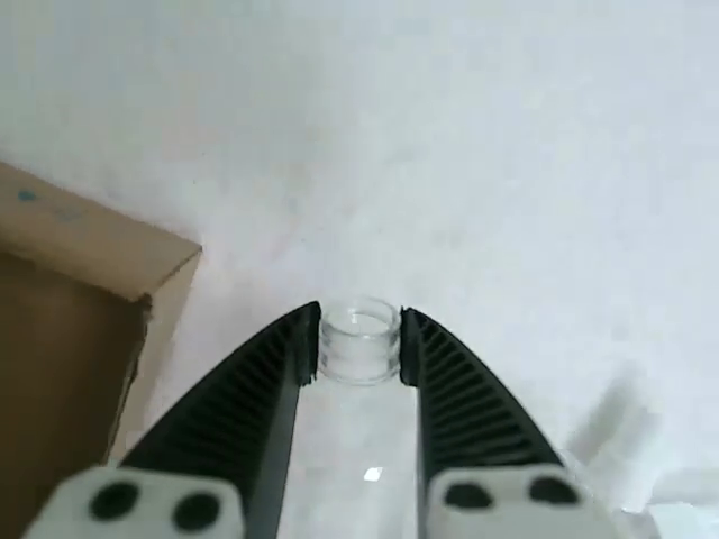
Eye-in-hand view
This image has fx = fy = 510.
Has the point at [244, 32] got more than 30 cm of space between it and the camera?
=> Nope
Can you estimate how far the point at [302, 82] is from the point at [182, 156], in cm?
=> 4.5 cm
Checking: how far is the point at [302, 82] from my camera right now, in cm?
=> 15.9 cm
Work out how far the point at [67, 66] is from the camera's viewpoint. Use cm.
=> 15.4 cm
